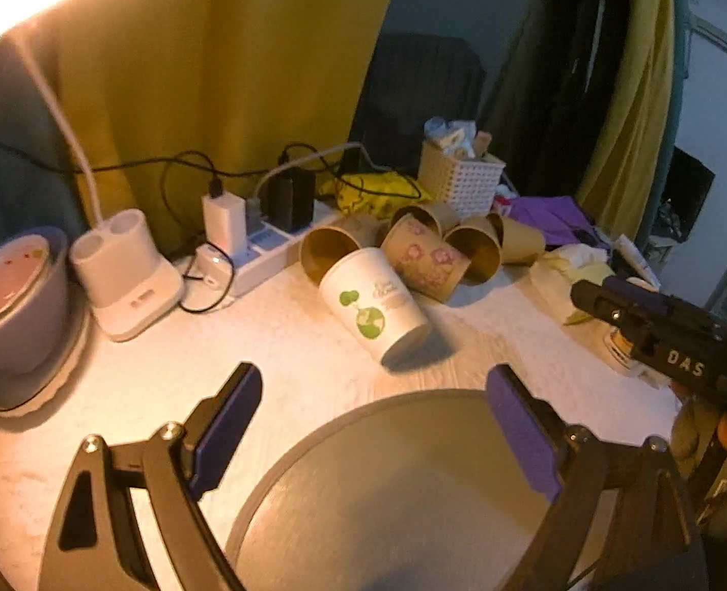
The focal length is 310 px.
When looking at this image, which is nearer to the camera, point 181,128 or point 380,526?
point 380,526

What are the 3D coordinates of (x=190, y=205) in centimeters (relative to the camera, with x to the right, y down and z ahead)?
(-18.2, -9.3, 28.3)

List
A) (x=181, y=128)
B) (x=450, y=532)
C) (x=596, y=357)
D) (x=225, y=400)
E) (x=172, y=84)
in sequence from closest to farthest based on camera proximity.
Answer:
(x=225, y=400) → (x=450, y=532) → (x=172, y=84) → (x=181, y=128) → (x=596, y=357)

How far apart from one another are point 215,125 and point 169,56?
3.73 inches

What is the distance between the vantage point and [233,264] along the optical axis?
0.953 ft

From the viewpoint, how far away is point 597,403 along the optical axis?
0.242 meters

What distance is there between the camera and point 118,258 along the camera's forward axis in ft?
0.741

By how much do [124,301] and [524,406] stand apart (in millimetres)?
327

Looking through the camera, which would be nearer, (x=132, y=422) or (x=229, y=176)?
(x=132, y=422)

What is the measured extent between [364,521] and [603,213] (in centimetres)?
110.5

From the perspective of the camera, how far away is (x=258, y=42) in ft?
0.677

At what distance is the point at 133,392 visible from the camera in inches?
7.62

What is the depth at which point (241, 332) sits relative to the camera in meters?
0.265

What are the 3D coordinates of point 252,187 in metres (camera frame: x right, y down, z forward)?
(-0.124, -0.118, 0.317)

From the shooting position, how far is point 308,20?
0.209 m

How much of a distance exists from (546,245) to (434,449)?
1.180 feet

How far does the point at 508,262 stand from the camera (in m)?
0.387

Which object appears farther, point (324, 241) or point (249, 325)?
point (324, 241)

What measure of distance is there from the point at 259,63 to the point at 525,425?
13.06 inches

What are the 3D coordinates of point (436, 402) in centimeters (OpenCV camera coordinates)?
(5.8, 8.6, 23.6)

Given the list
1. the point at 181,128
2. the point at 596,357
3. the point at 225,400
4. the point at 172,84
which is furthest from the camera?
the point at 596,357

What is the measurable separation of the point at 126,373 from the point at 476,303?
0.360m

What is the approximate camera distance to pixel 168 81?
7.76 inches
